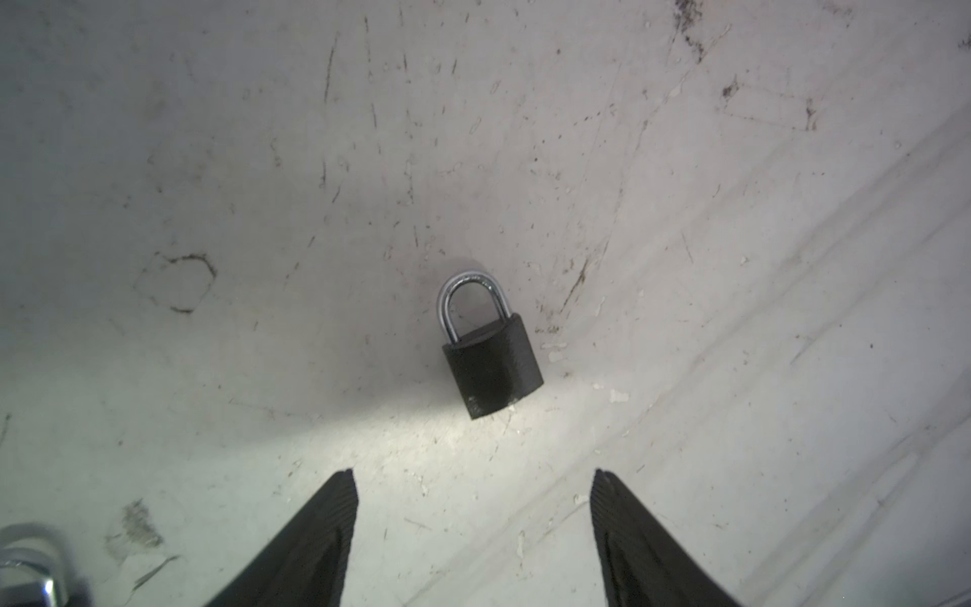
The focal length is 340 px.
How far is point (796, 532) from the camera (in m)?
0.18
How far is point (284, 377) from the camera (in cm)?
12.6
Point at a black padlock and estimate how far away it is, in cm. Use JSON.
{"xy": [491, 362], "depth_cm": 12.6}
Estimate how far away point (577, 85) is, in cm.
13.3
